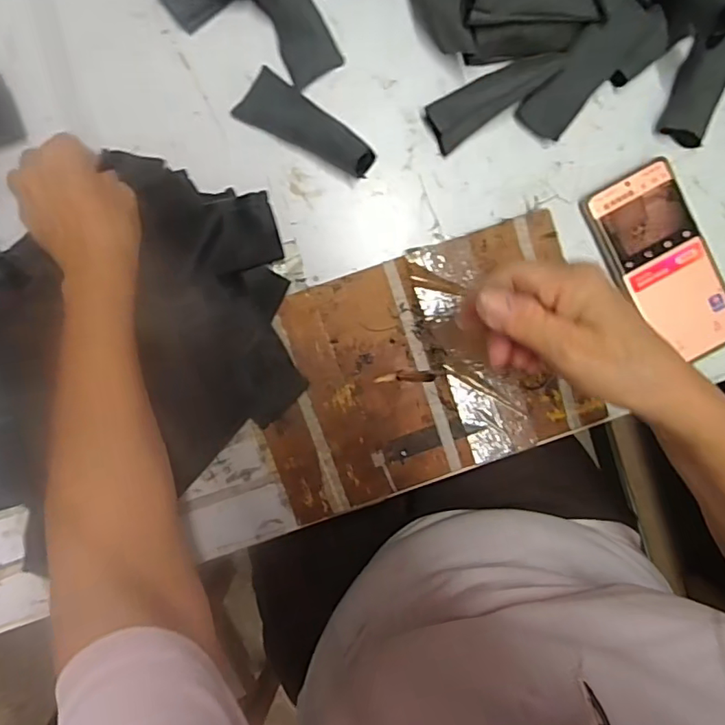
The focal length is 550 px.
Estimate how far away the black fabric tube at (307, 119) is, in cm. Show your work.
Endpoints: (247, 91), (365, 175)
Real size ≈ 10.9 cm
Size in pixels = √((365 − 247)² + (175 − 91)²) = 145 px
Distance = focal length × real size ÷ size in pixels = 550 × 10.9 ÷ 145 = 41.3 cm
